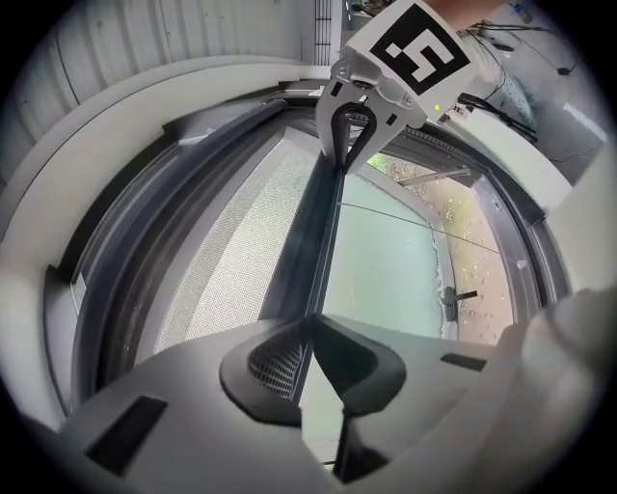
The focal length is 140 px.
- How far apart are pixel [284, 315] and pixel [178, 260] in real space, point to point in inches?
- 7.5 inches
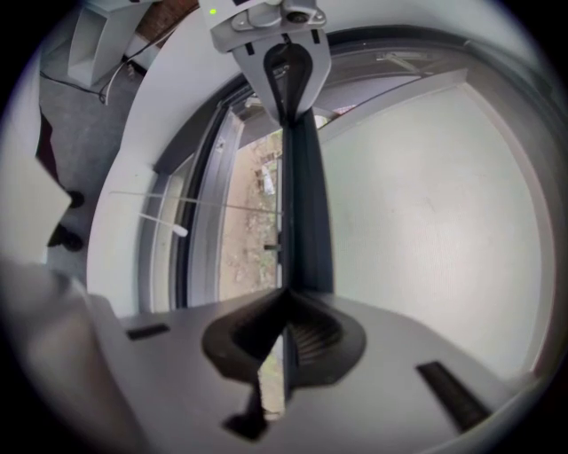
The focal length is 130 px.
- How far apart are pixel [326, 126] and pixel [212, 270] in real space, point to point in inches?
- 21.7 inches
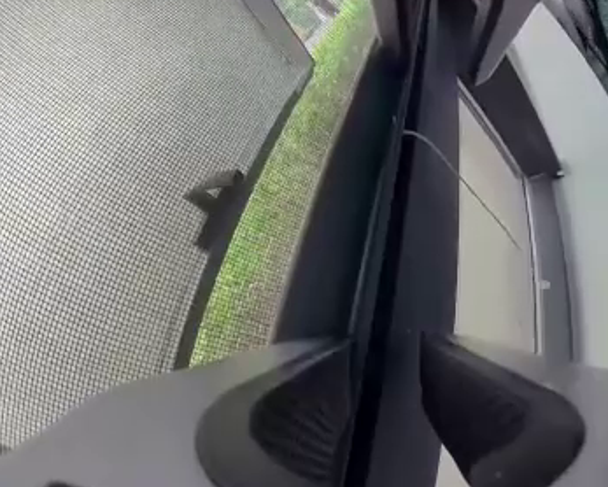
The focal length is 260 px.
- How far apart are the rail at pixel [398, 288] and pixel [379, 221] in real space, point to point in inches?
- 1.3 inches
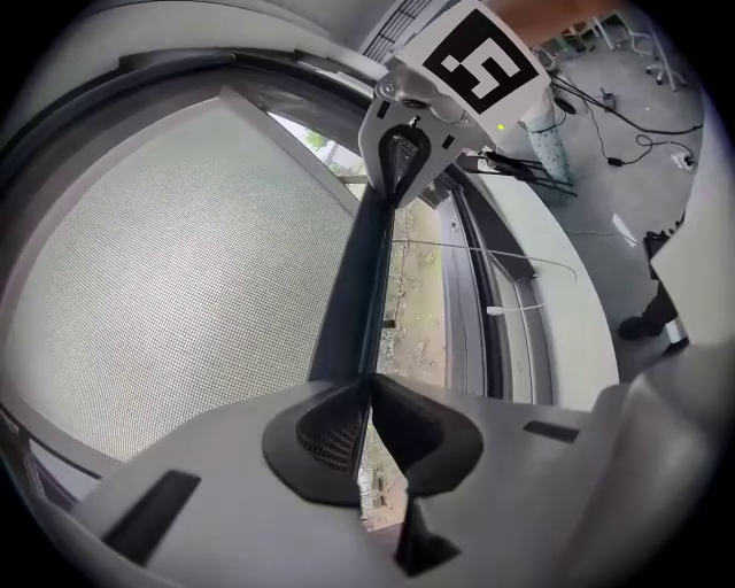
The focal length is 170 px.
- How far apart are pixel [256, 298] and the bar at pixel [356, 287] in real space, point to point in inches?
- 10.4 inches
